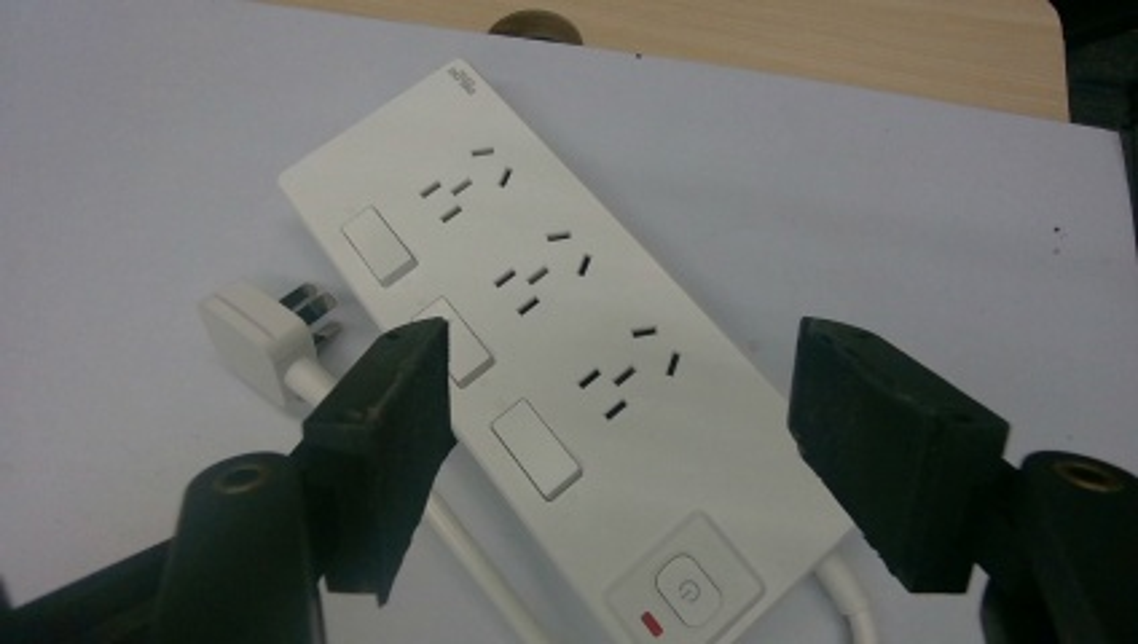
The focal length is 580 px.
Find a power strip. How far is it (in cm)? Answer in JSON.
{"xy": [621, 433], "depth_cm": 17.7}
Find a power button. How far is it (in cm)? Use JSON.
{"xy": [685, 586], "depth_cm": 16.1}
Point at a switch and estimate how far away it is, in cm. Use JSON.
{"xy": [377, 245], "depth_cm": 19.8}
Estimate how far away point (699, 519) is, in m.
0.167
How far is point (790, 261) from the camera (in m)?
0.219
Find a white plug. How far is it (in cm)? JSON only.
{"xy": [267, 342], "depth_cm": 17.8}
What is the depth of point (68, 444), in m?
0.207
